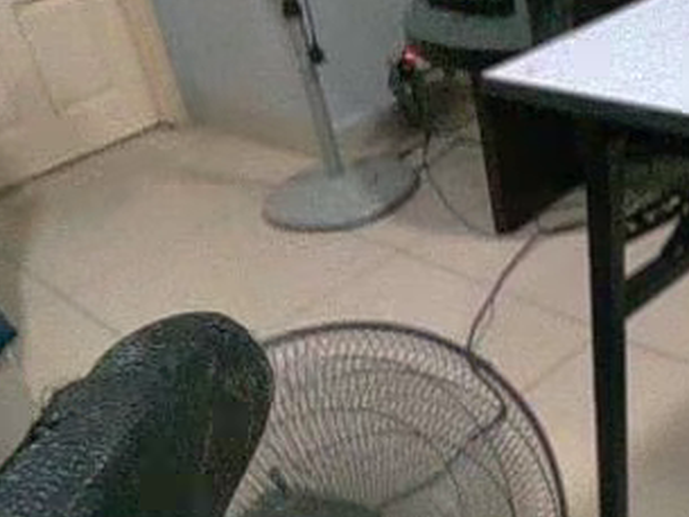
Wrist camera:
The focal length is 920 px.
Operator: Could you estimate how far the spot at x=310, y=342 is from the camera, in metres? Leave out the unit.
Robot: 0.768
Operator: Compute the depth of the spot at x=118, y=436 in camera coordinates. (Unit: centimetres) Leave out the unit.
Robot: 7.1
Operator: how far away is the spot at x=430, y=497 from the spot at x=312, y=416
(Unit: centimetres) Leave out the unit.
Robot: 12.7
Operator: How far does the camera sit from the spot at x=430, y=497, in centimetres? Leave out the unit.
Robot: 80.0
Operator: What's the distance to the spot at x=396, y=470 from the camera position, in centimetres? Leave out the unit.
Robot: 79.7
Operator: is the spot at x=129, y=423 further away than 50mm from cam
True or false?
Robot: True
